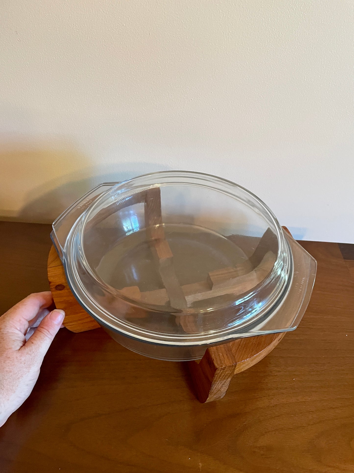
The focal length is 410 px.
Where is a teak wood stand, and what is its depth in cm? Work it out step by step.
Position in the image: (180, 298)
Opposite edges: (51, 247), (259, 361)
Size in pixels = √((259 − 51)² + (361 − 247)²) = 237 px
True size ≈ 23.3 cm
Depth = focal length × true size ÷ size in pixels = 410 × 23.3 ÷ 237 = 40.3 cm
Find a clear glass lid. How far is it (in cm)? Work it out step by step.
Position in the image: (181, 260)
Opposite edges: (53, 237), (312, 283)
Size in pixels = √((312 − 53)² + (283 − 237)²) = 263 px
True size ≈ 28.9 cm
Depth = focal length × true size ÷ size in pixels = 410 × 28.9 ÷ 263 = 45.1 cm
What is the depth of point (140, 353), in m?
0.425
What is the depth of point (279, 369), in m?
0.430
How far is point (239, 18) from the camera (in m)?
0.376
